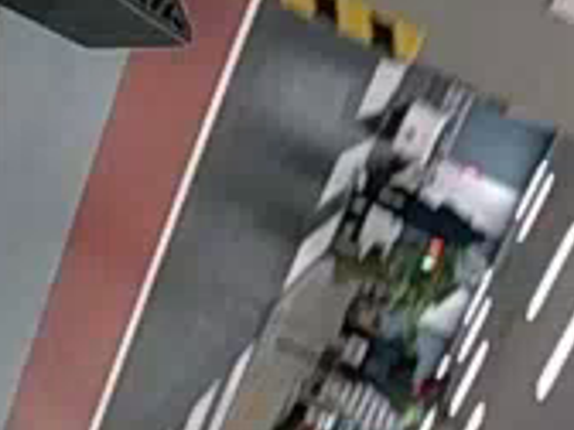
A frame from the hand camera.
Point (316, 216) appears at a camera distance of 7.36m.
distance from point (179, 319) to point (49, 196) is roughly 2.14m
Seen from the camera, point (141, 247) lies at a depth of 3.41m.
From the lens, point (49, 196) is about 2.40m away.
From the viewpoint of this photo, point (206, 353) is 5.52m away.
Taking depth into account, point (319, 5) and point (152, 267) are 1.75m apart.
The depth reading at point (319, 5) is 2.25m.
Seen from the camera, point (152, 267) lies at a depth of 3.60m.
